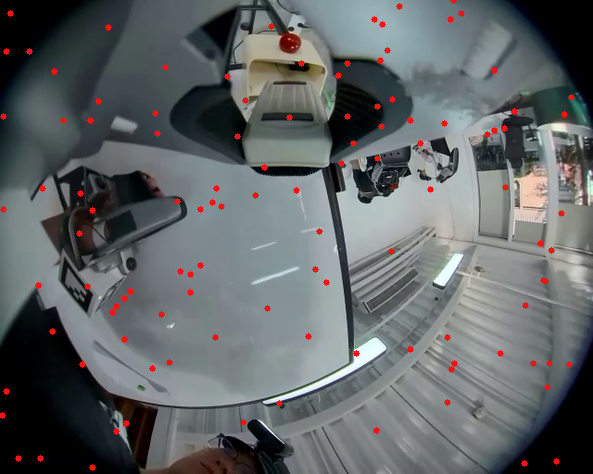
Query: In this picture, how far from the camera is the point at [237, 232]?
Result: 24.1 cm.
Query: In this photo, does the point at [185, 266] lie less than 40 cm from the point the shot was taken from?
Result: Yes.
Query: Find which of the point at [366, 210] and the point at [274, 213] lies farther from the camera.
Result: The point at [366, 210].
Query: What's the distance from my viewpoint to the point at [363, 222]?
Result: 220.0 cm.
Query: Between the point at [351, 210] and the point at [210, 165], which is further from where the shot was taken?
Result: The point at [351, 210].
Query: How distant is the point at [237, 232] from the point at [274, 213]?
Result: 7.6 cm.
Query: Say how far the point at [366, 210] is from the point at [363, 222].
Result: 21.2 cm.
